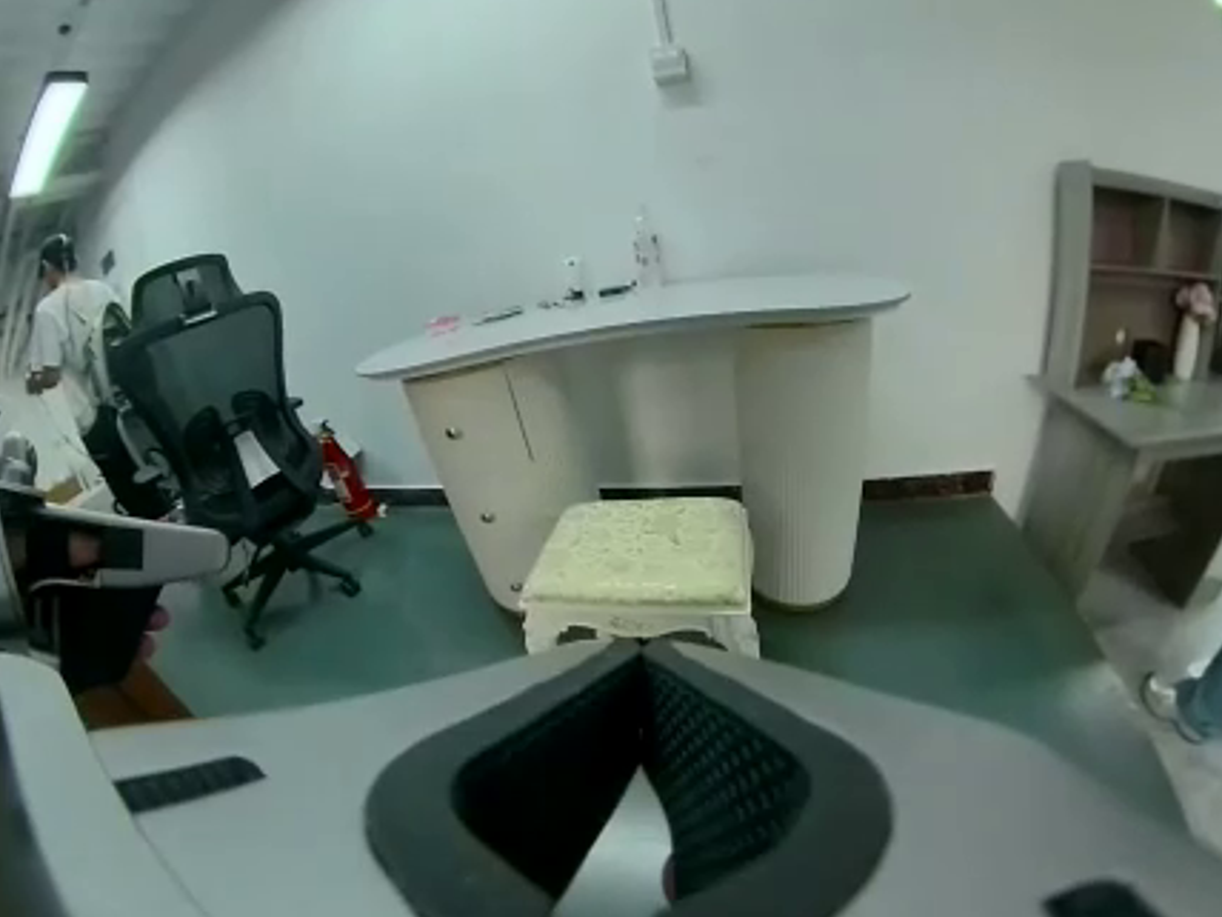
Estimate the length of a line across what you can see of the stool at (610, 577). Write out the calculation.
True size ≈ 33.2 cm
Opposite edges: (529, 577), (749, 577)
Size in the image = 749 − 529 = 220 px
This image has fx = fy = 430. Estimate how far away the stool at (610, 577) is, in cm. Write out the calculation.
Depth = focal length × true size ÷ size in the image = 430 × 33.2 ÷ 220 = 64.9 cm
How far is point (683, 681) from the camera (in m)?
0.09
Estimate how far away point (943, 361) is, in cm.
106.5
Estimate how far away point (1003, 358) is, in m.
1.02
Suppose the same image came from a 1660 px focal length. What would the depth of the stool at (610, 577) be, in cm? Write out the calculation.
Depth = focal length × true size ÷ size in the image = 1660 × 33.2 ÷ 220 = 250.5 cm
